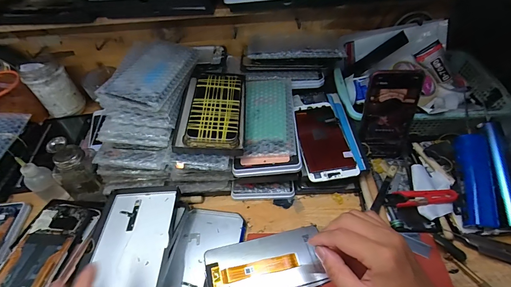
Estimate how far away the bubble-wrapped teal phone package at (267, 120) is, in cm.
45.5
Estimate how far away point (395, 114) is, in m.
0.432
